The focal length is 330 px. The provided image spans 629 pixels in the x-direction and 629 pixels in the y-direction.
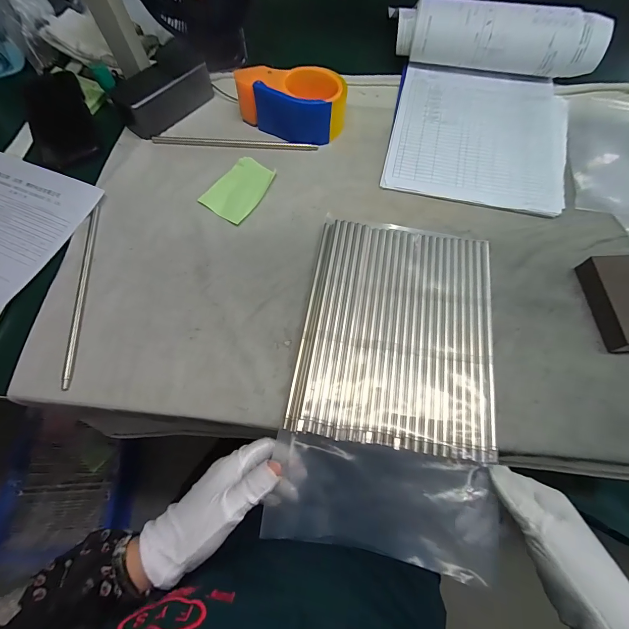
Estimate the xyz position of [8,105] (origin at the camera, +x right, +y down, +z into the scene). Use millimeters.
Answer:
(-544, -372, 582)

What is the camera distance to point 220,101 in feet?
1.612

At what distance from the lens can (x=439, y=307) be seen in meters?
0.331

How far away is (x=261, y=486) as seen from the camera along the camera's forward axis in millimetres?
242

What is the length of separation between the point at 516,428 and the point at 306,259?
0.857ft

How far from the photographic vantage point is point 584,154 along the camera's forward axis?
1.442 ft

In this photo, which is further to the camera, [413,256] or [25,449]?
[25,449]

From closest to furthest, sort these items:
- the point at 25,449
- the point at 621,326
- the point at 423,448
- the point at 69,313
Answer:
the point at 423,448
the point at 621,326
the point at 69,313
the point at 25,449

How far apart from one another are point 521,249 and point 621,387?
0.544 ft

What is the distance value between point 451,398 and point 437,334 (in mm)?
61

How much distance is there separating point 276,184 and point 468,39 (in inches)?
13.52

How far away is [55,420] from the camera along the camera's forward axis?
93.0 centimetres

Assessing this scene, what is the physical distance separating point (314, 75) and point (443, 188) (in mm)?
223

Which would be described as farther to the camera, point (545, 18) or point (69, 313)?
point (545, 18)

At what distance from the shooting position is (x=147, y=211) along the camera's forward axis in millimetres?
406

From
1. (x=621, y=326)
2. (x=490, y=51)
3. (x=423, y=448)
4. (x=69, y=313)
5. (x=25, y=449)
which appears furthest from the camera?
(x=25, y=449)

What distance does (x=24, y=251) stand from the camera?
37.5 cm

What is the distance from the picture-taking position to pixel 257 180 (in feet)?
1.375

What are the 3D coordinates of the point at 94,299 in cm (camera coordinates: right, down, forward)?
(-24.0, -1.6, 35.8)

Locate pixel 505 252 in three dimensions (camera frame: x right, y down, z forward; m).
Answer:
(0.214, -0.070, 0.367)

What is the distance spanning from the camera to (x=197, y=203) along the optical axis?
406 mm

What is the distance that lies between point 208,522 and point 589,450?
1.042 ft

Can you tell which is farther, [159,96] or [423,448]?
[159,96]
